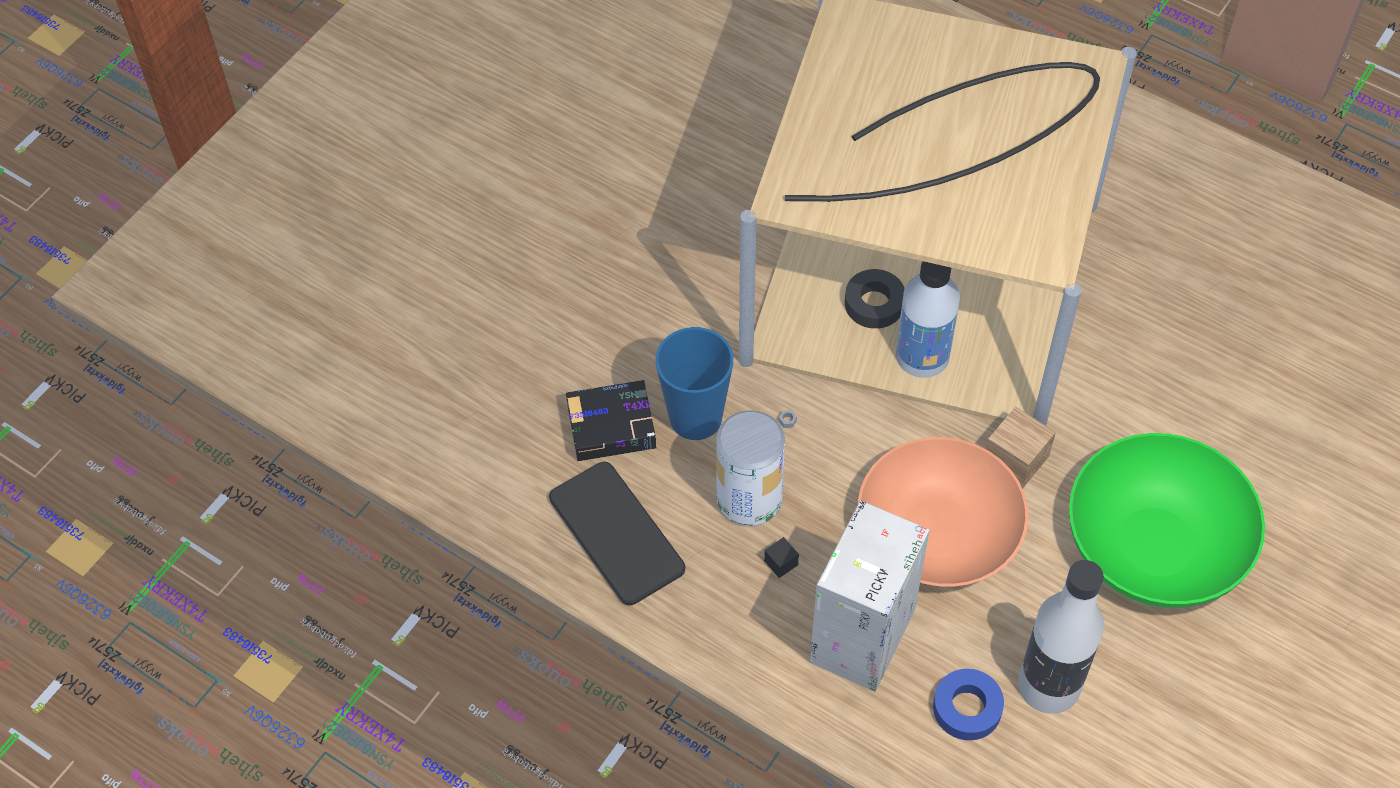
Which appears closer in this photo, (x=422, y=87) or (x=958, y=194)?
(x=958, y=194)

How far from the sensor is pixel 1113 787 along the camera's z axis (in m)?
1.880

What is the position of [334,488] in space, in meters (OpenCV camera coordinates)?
(-0.533, 0.138, 2.952)

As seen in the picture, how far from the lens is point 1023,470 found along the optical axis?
2.021 m

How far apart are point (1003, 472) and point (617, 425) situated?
1.286ft

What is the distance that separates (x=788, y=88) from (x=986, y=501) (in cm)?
57.9

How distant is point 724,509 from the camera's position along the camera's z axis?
201.9 centimetres

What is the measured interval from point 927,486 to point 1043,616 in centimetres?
27.0

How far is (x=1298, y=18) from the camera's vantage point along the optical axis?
10.502 feet

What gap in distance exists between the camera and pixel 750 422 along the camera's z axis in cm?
195.0

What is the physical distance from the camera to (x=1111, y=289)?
2176mm

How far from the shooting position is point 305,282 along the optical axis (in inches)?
86.29

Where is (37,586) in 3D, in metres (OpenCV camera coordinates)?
(-0.940, 0.273, 2.873)

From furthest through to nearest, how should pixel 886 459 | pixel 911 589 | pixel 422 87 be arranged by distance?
pixel 422 87, pixel 886 459, pixel 911 589

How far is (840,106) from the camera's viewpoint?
1987 mm

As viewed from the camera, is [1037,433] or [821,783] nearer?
[1037,433]

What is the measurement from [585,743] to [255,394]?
2.758 feet
